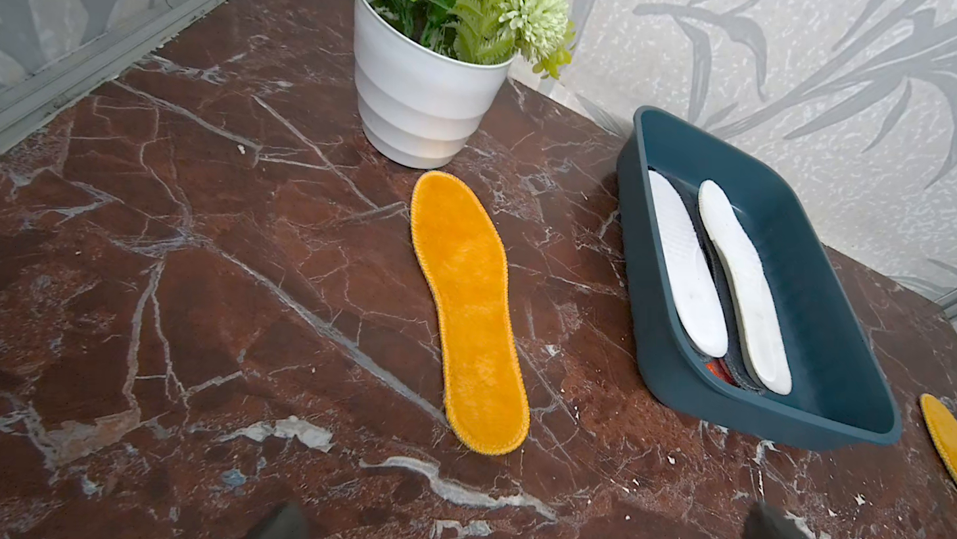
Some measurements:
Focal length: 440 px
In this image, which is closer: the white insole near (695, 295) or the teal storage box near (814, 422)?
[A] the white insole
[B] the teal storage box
B
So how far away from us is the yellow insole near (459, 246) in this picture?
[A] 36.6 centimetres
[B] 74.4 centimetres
A
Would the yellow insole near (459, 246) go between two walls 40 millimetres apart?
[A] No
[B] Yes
A
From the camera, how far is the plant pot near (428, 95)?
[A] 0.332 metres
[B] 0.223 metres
A
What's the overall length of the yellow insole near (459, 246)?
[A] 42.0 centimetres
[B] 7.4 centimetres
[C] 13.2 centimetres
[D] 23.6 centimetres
D
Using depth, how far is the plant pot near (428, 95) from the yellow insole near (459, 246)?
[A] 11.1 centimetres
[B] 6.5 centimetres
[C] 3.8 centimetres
A
